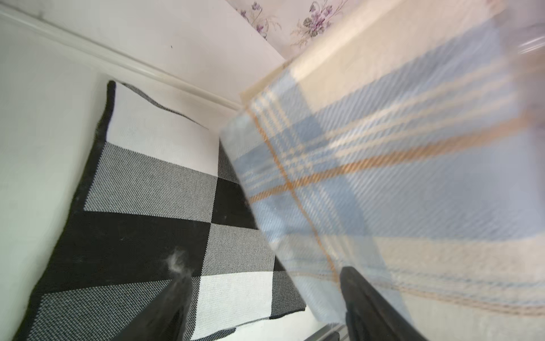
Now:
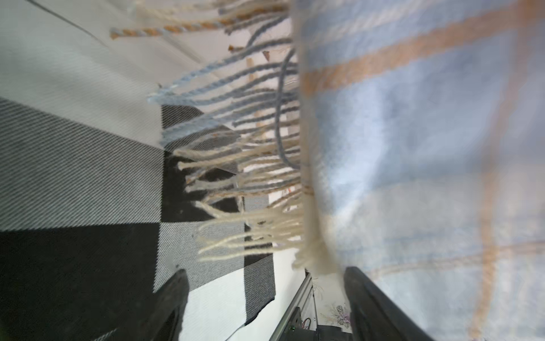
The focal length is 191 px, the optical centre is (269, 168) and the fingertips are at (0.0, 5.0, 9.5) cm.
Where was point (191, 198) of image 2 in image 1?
[233, 210]
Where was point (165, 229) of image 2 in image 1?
[213, 227]
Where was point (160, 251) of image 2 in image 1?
[209, 241]
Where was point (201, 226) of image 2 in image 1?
[239, 230]
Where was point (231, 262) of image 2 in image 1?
[261, 263]
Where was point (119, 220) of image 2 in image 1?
[188, 217]
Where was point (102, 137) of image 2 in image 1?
[184, 170]
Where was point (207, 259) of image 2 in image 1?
[241, 255]
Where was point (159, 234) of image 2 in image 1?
[209, 230]
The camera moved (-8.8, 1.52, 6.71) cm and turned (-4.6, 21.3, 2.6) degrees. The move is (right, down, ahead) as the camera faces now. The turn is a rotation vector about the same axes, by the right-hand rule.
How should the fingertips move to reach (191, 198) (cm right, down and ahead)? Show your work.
In image 1: (233, 210)
Lens distortion: small
Without the rotation = (233, 210) rotated by (4.6, -21.3, -2.6) degrees = (153, 203)
Disparity in x = 153 − 191 = -38 px
Pixels from centre = 153 − 269 = -116 px
Depth = (focal length × move right − pixels from centre × move ahead) ÷ disparity = (191 × (-8.8) − (-116) × 6.71) ÷ (-38) = (-1680.8 − (-778.36)) ÷ (-38) = -902.44 ÷ (-38) = 23.7 cm
Right of the camera = (x − centre x) × depth ÷ focal length = (191 − 269) × 23.7 ÷ 191 = -9.7 cm
Down from the camera = (y − centre y) × depth ÷ focal length = (198 − 168) × 23.7 ÷ 191 = 3.7 cm
From the fingertips = (right, down, depth) − fingertips = (-9.7, 3.7, 23.7) − (0.0, 5.0, 9.5) = (-9.7, -1.3, 14.2) cm
Would the fingertips close on that exact spot? no
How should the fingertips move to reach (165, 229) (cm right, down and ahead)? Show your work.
In image 1: (213, 227)
Lens distortion: small
Without the rotation = (213, 227) rotated by (4.6, -21.3, -2.6) degrees = (128, 225)
Disparity in x = 128 − 165 = -37 px
Pixels from centre = 128 − 269 = -141 px
Depth = (focal length × move right − pixels from centre × move ahead) ÷ disparity = (191 × (-8.8) − (-141) × 6.71) ÷ (-37) = (-1680.8 − (-946.11)) ÷ (-37) = -734.69 ÷ (-37) = 19.9 cm
Right of the camera ≈ -10.9 cm
Down from the camera ≈ 6.0 cm
From the fingertips = (right, down, depth) − fingertips = (-10.9, 6.0, 19.9) − (0.0, 5.0, 9.5) = (-10.9, 1.0, 10.4) cm
Would the fingertips close on that exact spot? no
